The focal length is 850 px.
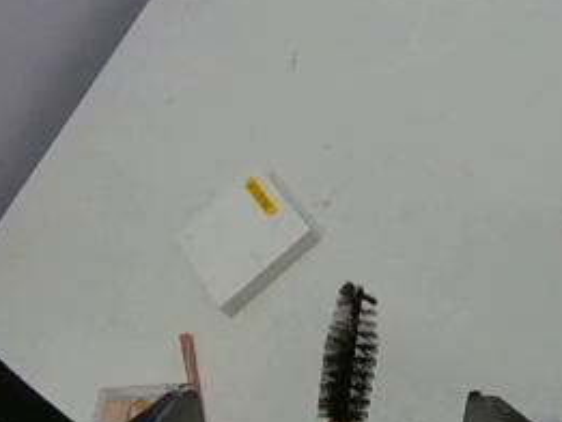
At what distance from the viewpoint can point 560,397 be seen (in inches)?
15.90

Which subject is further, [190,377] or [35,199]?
[35,199]

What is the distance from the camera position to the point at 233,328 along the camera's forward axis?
1.731ft

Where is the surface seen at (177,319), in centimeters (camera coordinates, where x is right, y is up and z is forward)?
(-6.7, -7.1, 55.3)

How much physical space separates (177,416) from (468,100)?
43.3 centimetres

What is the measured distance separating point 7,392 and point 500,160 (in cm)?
38.8

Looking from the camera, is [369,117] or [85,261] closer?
[369,117]

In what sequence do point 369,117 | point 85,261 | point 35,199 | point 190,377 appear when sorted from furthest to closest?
point 35,199, point 85,261, point 369,117, point 190,377

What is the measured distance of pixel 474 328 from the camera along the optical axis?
1.465 ft

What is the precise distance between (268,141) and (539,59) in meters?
0.189

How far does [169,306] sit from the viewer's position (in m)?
0.563

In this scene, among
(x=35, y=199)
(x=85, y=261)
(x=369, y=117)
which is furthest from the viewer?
(x=35, y=199)

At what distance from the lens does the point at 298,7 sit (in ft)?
2.152

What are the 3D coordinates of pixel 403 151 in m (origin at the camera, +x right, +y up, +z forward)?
(0.077, 0.036, 0.534)

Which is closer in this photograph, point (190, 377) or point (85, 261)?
point (190, 377)

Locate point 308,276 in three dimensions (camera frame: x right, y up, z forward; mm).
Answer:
(18, -41, 519)

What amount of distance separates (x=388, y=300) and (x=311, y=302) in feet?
0.165

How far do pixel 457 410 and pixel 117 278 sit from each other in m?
0.274

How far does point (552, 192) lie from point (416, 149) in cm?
9.5

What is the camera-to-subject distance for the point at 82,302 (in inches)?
23.86

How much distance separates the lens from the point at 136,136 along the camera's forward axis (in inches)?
26.52

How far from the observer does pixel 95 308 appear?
0.596 meters

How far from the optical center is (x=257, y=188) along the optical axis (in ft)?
1.851
